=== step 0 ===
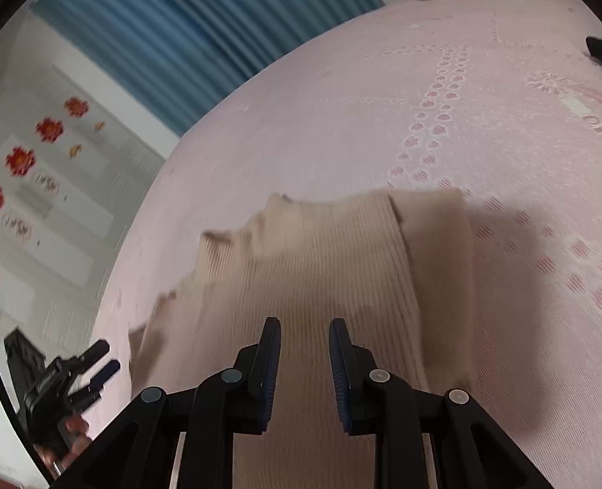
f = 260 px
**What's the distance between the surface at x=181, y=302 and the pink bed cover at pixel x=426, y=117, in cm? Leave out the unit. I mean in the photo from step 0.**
38.0

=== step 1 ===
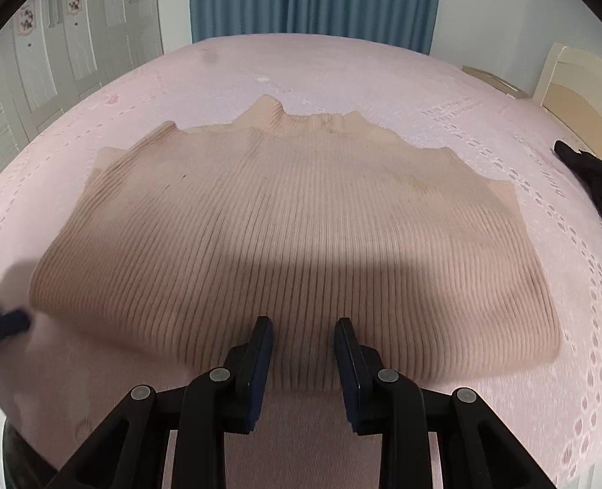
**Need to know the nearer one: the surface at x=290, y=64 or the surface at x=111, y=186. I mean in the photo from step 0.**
surface at x=290, y=64

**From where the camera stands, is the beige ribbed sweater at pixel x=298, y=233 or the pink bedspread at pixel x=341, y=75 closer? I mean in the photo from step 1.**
beige ribbed sweater

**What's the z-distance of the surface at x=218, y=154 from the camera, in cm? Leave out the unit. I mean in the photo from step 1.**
20.6

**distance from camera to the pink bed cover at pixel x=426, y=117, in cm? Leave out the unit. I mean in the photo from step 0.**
24.9

